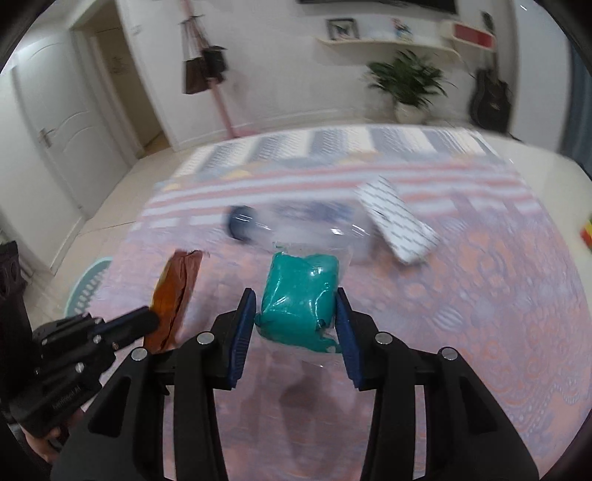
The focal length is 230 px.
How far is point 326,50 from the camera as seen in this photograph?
43.42 inches

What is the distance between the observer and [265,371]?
171mm

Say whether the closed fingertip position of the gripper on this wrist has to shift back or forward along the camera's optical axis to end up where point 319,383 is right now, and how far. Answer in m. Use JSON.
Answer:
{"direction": "forward", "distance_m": 0.028}

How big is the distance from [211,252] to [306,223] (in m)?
0.133

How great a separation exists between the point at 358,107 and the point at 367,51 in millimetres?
443

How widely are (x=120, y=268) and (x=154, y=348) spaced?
23.2 centimetres

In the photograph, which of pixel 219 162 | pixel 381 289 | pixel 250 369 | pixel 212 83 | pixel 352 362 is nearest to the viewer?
pixel 352 362

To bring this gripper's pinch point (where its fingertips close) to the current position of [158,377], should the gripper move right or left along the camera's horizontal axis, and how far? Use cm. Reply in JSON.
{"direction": "left", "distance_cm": 4.8}

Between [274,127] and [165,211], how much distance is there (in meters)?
1.444

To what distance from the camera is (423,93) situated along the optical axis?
3.267ft

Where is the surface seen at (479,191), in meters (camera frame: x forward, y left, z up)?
(0.244, -0.266, 0.070)

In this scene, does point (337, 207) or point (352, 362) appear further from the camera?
point (337, 207)

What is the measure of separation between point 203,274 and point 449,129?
567 millimetres

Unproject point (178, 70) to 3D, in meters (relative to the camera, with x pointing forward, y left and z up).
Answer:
(1.202, 0.892, 1.288)

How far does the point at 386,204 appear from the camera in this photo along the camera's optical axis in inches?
8.05

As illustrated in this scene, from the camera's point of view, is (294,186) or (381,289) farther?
(294,186)

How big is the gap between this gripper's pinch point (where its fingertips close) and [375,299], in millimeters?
100

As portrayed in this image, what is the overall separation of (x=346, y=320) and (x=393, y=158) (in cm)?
32.9

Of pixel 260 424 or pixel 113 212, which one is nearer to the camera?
pixel 260 424

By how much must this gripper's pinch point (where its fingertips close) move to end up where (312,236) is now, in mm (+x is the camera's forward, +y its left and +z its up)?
(84, -15, 40)

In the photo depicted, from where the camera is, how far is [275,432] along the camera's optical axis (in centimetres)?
13.3

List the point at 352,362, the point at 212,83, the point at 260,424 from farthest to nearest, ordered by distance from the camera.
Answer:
the point at 212,83 > the point at 260,424 > the point at 352,362

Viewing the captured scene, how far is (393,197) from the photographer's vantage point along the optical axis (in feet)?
0.692

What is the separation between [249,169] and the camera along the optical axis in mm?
389

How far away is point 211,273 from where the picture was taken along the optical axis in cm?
25.1

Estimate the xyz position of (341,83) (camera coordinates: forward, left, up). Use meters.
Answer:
(1.275, -0.314, 1.075)

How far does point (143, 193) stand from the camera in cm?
138.8
